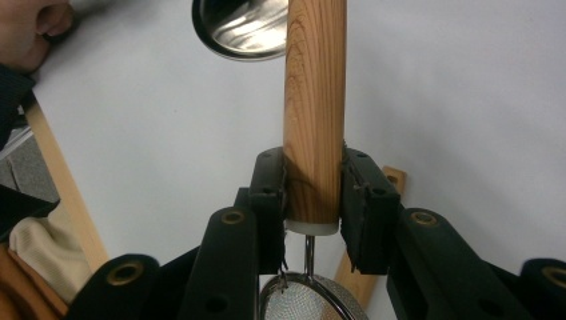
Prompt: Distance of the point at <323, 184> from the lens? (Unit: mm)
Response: 95 mm

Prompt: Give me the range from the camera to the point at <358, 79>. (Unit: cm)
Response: 22.5 cm

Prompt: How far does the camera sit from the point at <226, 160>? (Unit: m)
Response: 0.233 m

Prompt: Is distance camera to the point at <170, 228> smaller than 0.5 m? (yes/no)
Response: yes

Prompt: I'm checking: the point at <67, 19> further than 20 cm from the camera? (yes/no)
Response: yes

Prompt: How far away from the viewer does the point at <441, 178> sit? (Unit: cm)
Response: 19.2 cm

